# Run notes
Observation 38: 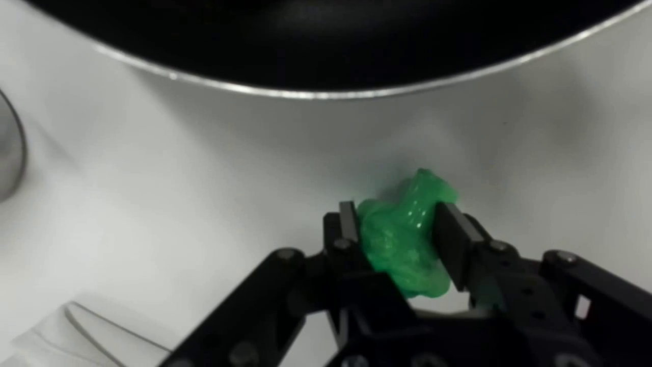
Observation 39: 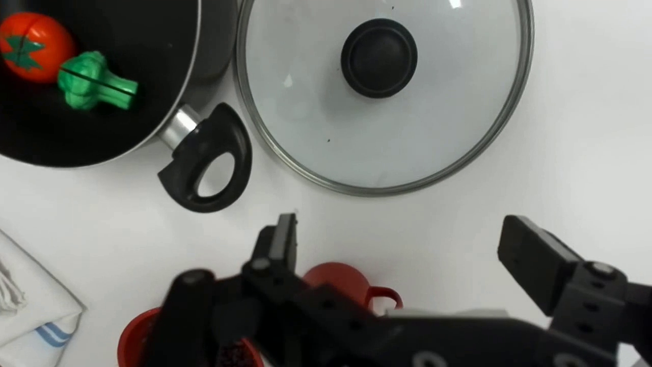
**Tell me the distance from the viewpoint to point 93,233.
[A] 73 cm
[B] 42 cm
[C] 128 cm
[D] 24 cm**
B

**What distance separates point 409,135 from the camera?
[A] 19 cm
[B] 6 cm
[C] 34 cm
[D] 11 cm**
C

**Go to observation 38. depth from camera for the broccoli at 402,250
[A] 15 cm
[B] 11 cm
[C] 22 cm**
A

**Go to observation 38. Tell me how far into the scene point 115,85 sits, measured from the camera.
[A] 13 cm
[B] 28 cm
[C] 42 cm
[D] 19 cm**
D

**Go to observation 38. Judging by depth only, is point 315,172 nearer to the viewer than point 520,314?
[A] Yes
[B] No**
B

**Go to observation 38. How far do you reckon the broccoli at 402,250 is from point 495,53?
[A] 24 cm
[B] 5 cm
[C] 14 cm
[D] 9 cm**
D

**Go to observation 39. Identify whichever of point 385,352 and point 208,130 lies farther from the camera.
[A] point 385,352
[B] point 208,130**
B

